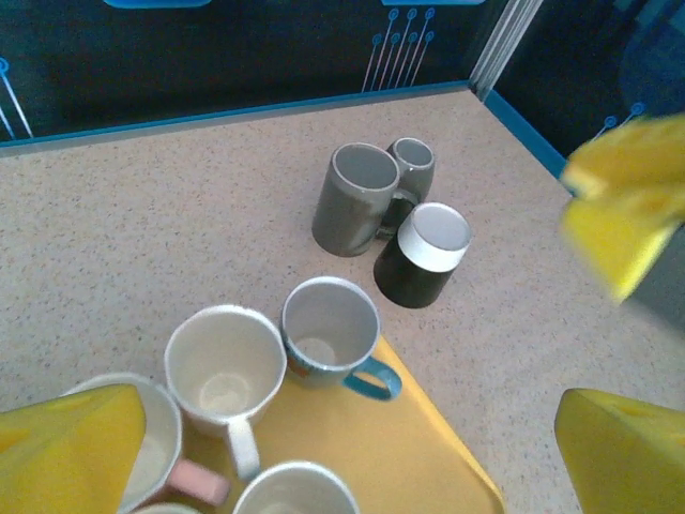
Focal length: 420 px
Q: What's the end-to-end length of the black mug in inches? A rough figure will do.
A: Roughly 5 in at its longest.
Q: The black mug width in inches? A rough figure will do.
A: 3 in
